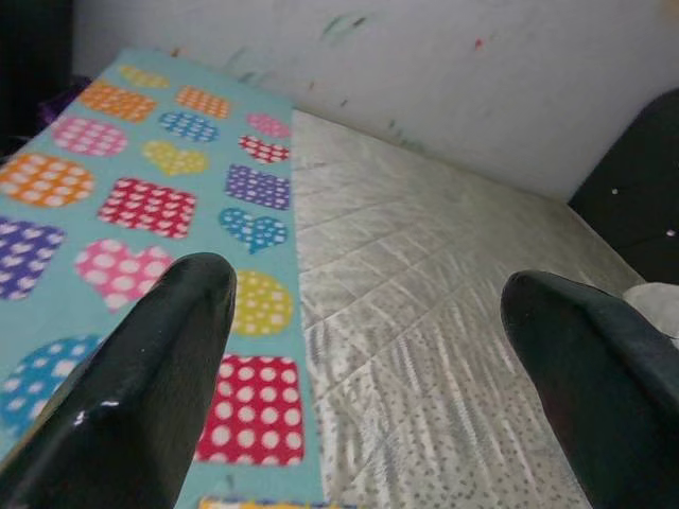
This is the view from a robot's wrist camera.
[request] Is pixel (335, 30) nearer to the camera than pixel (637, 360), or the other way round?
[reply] Pixel (637, 360)
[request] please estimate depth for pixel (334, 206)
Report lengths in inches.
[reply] 37 inches
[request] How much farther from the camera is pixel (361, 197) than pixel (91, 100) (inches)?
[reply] 7 inches
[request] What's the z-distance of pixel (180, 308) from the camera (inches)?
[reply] 3 inches
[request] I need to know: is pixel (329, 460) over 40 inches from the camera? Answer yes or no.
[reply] No
